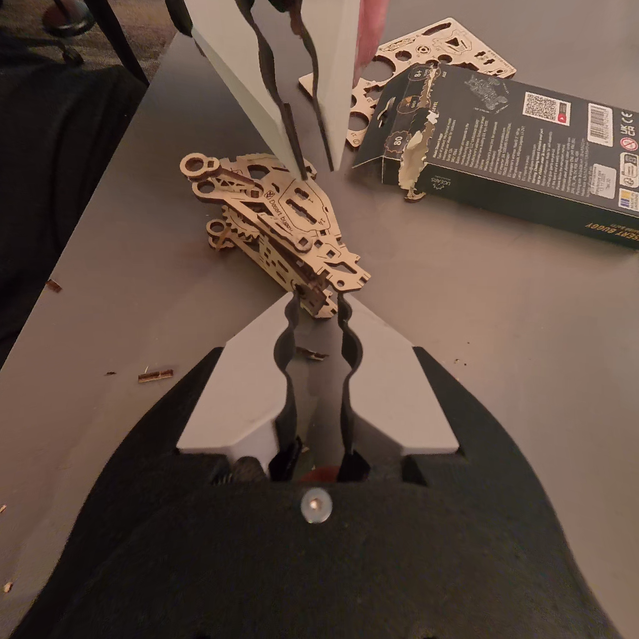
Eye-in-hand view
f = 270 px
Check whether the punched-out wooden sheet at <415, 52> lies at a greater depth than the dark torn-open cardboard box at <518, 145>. Yes.
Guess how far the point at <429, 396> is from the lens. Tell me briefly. Roughly 3.0 inches from the viewpoint.
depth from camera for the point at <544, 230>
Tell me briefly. Roughly 7.3 inches from the viewpoint.
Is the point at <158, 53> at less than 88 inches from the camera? Yes.
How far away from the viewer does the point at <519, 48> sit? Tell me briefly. About 9.6 inches from the camera.
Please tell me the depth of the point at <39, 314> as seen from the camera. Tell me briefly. 6.7 inches, roughly.
